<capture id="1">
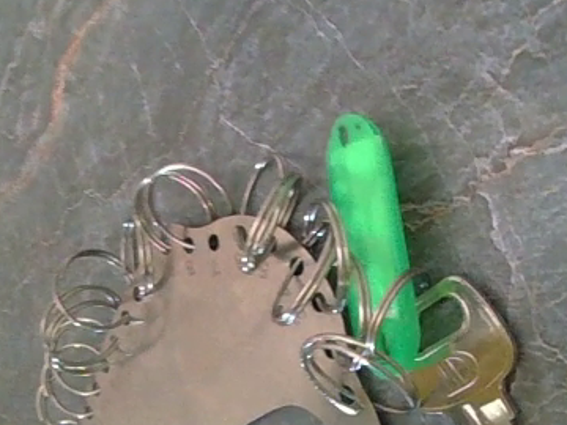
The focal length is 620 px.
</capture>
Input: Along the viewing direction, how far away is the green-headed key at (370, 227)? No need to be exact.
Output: 0.11 m
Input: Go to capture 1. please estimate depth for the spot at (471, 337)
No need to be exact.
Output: 0.10 m
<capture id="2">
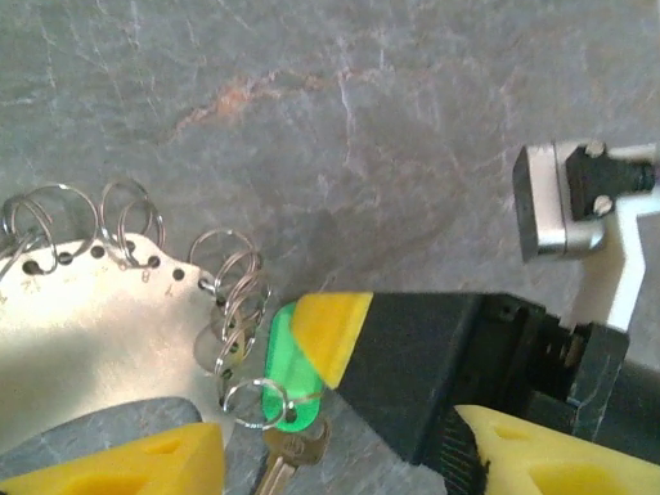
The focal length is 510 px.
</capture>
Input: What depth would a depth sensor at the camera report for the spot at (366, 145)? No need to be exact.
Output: 0.24 m
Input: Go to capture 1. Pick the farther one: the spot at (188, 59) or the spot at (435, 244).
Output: the spot at (188, 59)
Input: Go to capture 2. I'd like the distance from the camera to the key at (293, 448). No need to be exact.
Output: 0.20 m
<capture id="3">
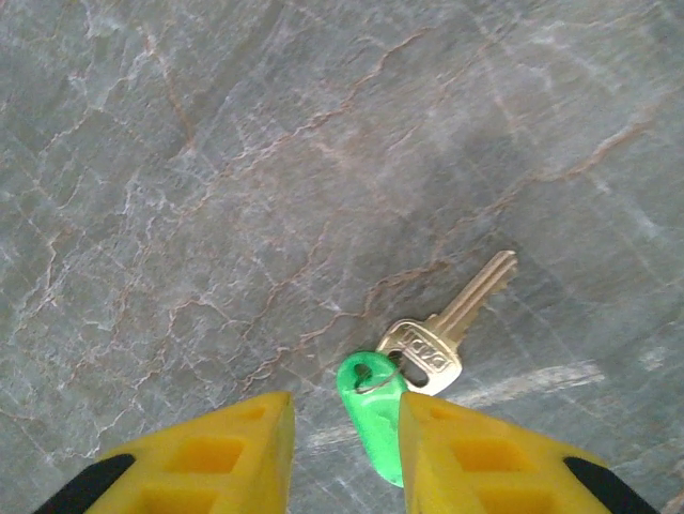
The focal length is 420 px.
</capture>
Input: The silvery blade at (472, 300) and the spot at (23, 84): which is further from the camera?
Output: the spot at (23, 84)
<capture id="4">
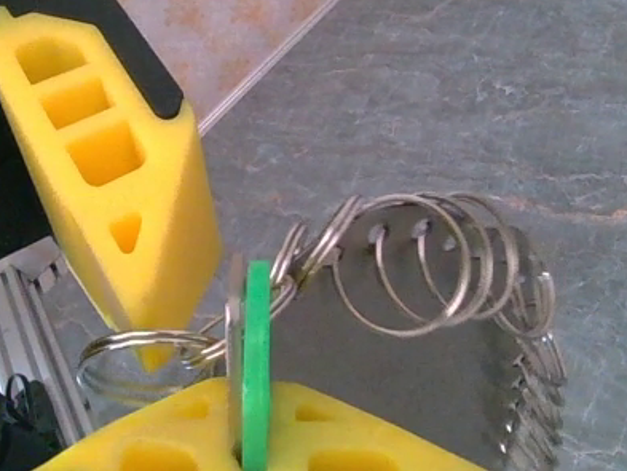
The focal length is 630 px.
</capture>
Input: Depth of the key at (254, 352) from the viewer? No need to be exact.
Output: 0.07 m
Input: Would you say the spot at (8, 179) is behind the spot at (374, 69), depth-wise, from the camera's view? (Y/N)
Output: N
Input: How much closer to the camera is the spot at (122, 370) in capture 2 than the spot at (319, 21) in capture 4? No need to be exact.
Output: 0.61 m
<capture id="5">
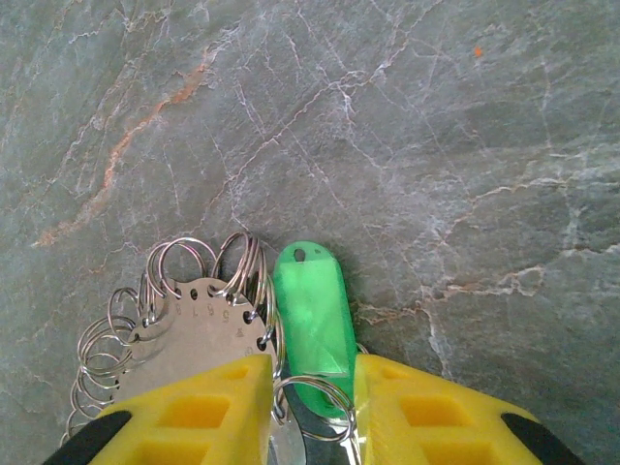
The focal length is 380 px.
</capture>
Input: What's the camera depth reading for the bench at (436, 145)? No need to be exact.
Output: 0.09 m
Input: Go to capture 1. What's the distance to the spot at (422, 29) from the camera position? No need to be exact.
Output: 0.11 m
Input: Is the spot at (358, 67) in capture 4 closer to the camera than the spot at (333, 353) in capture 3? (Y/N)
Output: N
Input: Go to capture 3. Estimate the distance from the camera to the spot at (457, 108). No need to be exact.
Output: 0.11 m
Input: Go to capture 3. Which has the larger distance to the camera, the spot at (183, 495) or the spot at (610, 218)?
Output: the spot at (610, 218)
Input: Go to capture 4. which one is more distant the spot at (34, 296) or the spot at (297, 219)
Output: the spot at (34, 296)
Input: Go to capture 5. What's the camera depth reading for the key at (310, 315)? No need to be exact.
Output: 0.10 m
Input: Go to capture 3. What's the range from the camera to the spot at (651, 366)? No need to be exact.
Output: 0.11 m
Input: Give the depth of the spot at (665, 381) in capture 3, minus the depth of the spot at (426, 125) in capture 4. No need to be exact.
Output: -0.49 m
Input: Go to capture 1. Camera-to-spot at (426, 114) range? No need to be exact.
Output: 0.11 m
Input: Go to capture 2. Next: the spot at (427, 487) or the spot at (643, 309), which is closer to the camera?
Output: the spot at (427, 487)
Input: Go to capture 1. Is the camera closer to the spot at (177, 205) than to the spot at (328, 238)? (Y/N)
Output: N
